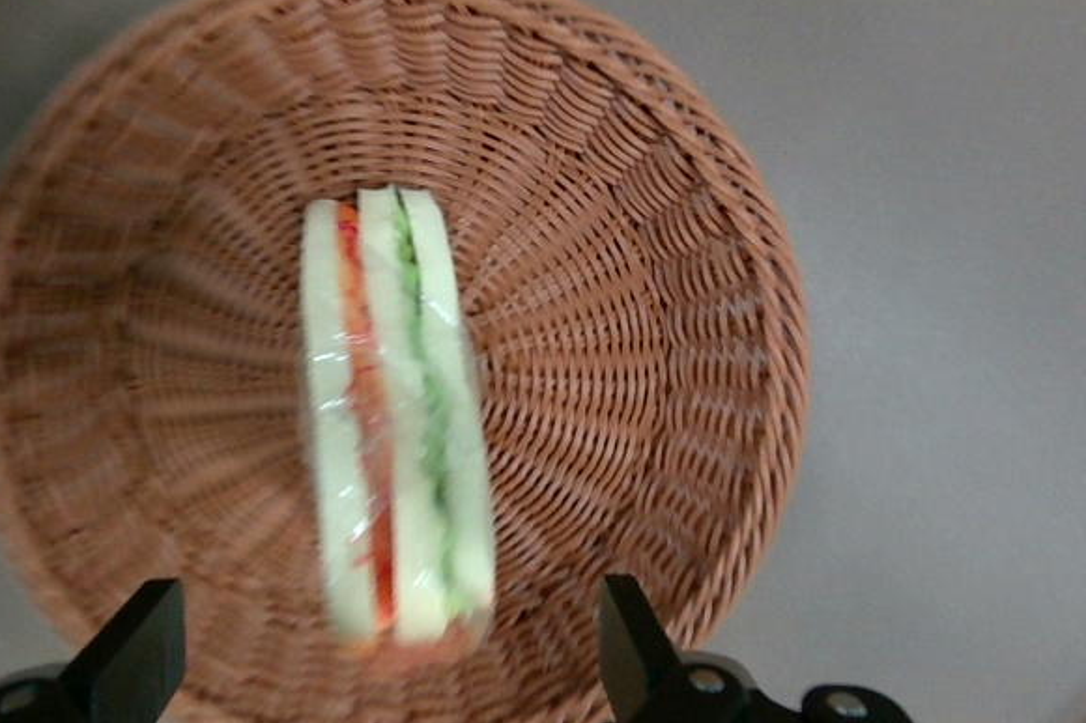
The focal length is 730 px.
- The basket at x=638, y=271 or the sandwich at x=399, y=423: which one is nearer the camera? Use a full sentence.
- Weighing the basket at x=638, y=271 against the sandwich at x=399, y=423 for camera distance, the nearer is the sandwich.
